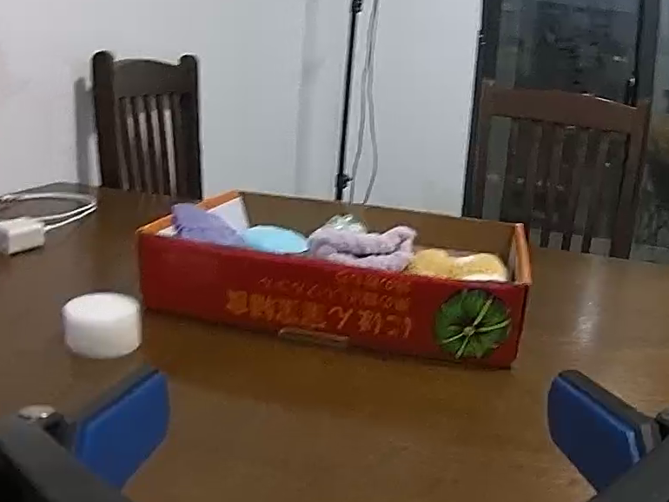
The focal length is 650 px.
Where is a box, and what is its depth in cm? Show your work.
Position in the image: (327, 302)
Endpoints: (139, 251), (527, 298)
Size in pixels = √((527 − 139)² + (298 − 251)²) = 391 px
True size ≈ 32.0 cm
Distance = focal length × true size ÷ size in pixels = 650 × 32.0 ÷ 391 = 53.2 cm
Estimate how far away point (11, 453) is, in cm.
7.2
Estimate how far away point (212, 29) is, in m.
1.57
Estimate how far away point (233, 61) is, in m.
1.71
